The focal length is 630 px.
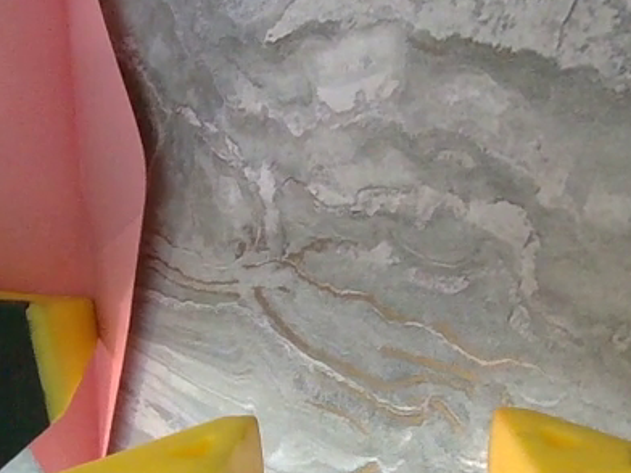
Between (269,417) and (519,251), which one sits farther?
(269,417)

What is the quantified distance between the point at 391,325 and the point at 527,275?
0.033 m

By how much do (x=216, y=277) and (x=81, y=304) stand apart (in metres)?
0.057

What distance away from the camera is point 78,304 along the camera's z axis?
19.9cm

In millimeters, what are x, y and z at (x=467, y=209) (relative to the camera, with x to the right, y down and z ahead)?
(28, -5, 114)

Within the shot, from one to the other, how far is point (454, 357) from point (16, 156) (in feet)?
0.475

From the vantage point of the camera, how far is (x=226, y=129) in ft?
0.514

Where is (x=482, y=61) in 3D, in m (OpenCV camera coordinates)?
(0.029, -0.031, 0.107)

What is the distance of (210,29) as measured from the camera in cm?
15.5

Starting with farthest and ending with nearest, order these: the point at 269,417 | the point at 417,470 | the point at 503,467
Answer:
the point at 269,417, the point at 417,470, the point at 503,467

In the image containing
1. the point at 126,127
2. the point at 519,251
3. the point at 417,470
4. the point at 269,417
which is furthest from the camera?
the point at 126,127

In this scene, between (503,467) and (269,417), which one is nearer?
(503,467)

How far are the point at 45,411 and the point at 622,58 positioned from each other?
17.0 cm

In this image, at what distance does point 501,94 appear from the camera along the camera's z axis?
106mm

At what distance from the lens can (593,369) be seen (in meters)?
0.103

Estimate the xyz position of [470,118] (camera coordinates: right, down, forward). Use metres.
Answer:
(0.028, -0.021, 0.110)

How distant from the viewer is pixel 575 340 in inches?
4.09

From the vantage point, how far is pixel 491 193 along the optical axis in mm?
110

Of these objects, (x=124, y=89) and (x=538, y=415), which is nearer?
(x=538, y=415)

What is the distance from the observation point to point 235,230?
0.160m

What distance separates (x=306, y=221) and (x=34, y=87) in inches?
4.09

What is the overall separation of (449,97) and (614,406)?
60 mm

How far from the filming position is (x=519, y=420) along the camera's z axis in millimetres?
84
